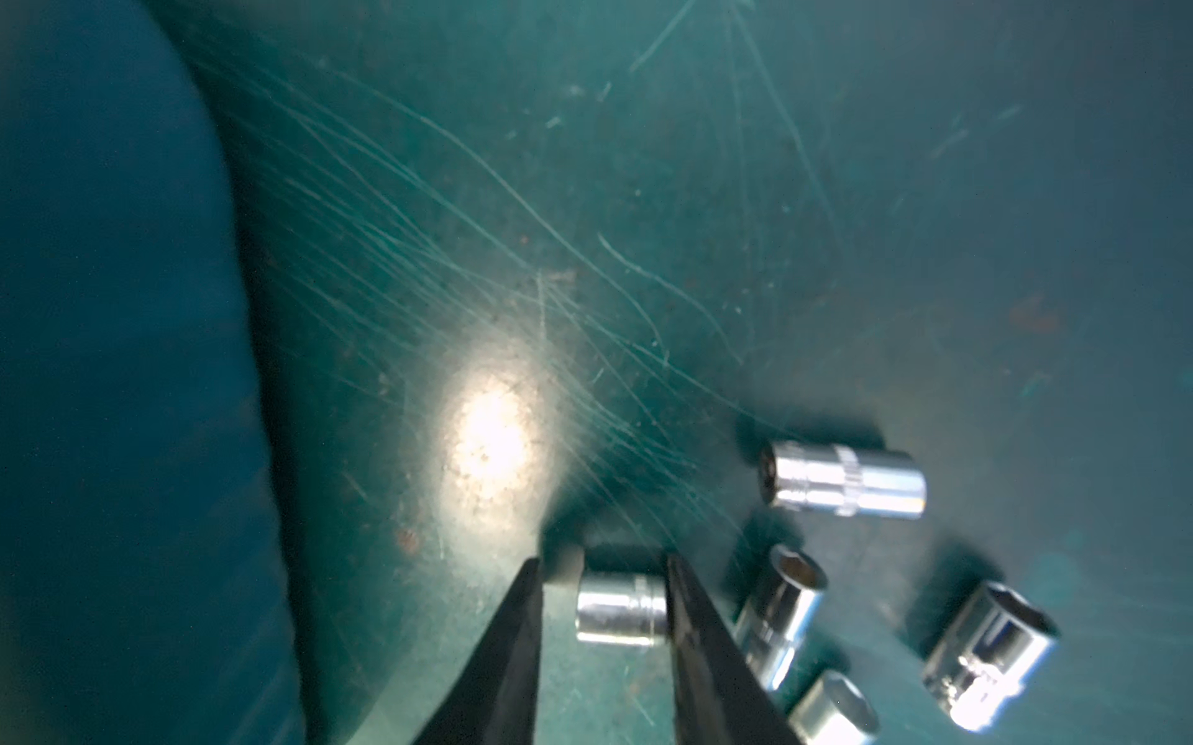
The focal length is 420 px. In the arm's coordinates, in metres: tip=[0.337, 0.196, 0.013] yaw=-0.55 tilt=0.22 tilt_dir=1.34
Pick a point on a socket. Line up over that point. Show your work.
Socket: at (622, 609)
Where the gripper would land: (596, 598)
Gap right in the image ≈ 0.006 m
Gap up in the image ≈ 0.004 m
Image right, in the arm's axes = (cos(yaw), sin(yaw)) = (cos(-0.55), sin(-0.55)) = (0.853, -0.523)
Image up, in the arm's axes = (-sin(yaw), cos(yaw)) = (0.523, 0.853)
Move = gap right * image right + gap up * image up = 0.006 * (0.853, -0.523) + 0.004 * (0.523, 0.853) = (0.007, 0.000) m
New position = tip + move = (0.337, 0.196) + (0.007, 0.000) = (0.344, 0.196) m
Length of the move = sqrt(0.007^2 + 0.000^2) = 0.007 m
Lined up before moving (within 0.02 m)? 0.007 < 0.02, so yes
